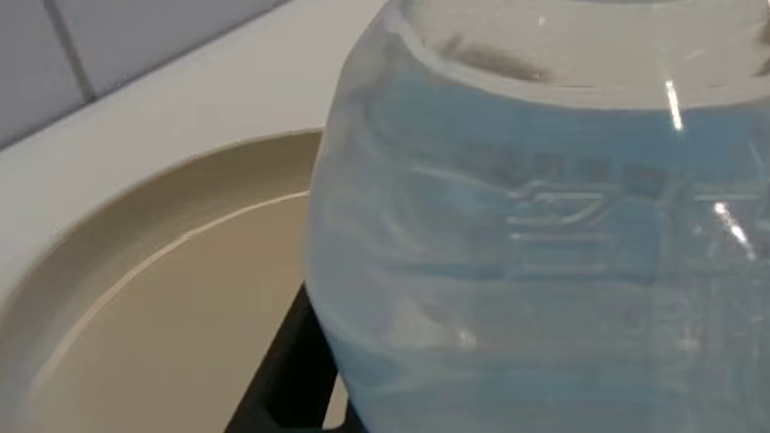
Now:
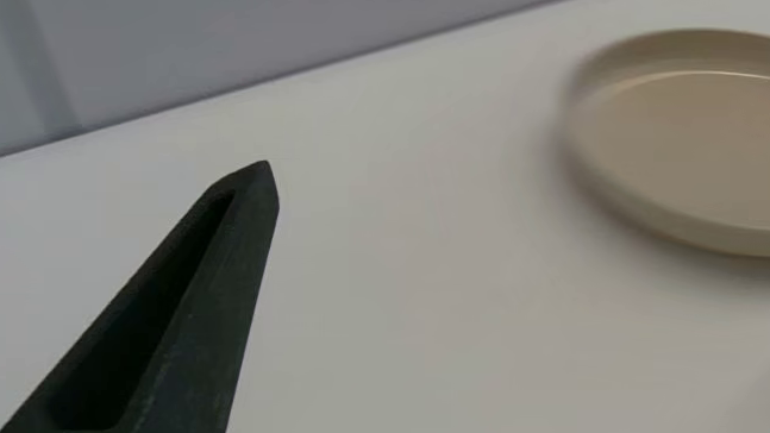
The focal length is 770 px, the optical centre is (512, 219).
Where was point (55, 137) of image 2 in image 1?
out of view
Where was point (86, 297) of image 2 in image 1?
out of view
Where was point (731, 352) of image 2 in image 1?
out of view
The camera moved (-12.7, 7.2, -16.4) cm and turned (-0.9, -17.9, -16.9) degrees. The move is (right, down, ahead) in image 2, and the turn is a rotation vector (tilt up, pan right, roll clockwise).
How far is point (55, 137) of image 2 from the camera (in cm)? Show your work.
In image 1: out of view, so can't triangulate
Depth by eye ≈ 48.1 cm
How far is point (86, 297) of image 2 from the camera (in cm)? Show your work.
In image 1: out of view, so can't triangulate
Depth by eye ≈ 37.8 cm
